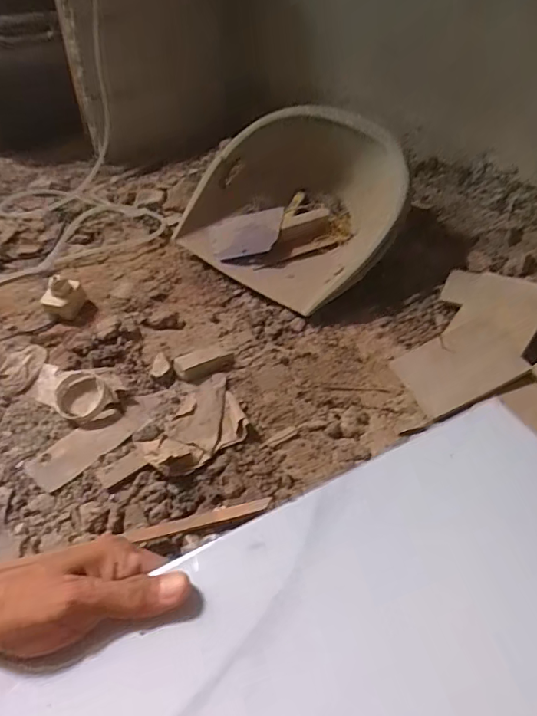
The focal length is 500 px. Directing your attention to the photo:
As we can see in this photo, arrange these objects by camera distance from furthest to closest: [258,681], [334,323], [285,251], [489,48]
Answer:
[489,48] > [285,251] > [334,323] > [258,681]

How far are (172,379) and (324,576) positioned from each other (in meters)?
0.554

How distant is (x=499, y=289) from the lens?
3.078ft

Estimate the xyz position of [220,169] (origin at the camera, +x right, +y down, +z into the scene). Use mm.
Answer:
(-108, -428, 1138)

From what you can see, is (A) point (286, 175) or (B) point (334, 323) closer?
(B) point (334, 323)

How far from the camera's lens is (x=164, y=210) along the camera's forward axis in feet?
4.282

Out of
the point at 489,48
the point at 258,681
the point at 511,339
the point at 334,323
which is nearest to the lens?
the point at 258,681

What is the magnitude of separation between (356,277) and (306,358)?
0.214m

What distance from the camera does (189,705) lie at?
26.9 centimetres

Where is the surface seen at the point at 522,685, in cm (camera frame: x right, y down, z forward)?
(12.7, 16.4, 25.1)

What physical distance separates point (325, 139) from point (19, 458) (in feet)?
2.998

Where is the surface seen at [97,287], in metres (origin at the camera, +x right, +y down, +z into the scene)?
(-0.340, -0.140, 1.003)

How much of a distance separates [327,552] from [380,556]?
32 mm

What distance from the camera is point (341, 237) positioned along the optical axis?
3.682ft

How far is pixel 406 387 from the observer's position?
2.790 feet

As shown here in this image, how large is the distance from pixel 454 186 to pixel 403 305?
437 mm

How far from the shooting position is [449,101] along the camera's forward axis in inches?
51.27

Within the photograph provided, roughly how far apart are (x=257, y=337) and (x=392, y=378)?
0.252 m

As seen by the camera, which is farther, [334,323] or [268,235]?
[268,235]

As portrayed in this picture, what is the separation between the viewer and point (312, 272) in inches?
41.11

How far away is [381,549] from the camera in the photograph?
307 mm

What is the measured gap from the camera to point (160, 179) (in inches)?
55.72

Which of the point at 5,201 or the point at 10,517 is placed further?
the point at 5,201
